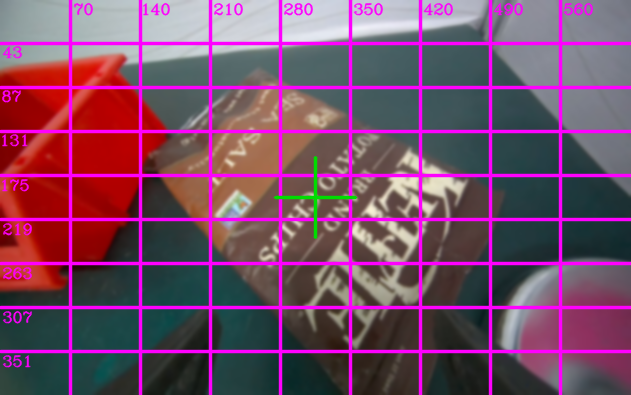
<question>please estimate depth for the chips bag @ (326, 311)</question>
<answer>roughly 0.138 m</answer>
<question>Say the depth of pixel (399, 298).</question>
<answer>roughly 0.141 m</answer>
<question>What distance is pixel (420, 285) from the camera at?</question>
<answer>roughly 0.146 m</answer>
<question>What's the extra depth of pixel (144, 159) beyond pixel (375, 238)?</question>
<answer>roughly 0.058 m</answer>
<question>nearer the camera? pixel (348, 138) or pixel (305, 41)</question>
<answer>pixel (348, 138)</answer>
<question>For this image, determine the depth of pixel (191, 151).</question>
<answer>roughly 0.216 m</answer>
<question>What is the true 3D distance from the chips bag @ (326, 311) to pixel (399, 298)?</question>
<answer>roughly 0.047 m</answer>
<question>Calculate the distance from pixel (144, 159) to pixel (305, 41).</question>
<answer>roughly 0.308 m</answer>
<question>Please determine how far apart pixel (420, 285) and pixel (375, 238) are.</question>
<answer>roughly 0.039 m</answer>
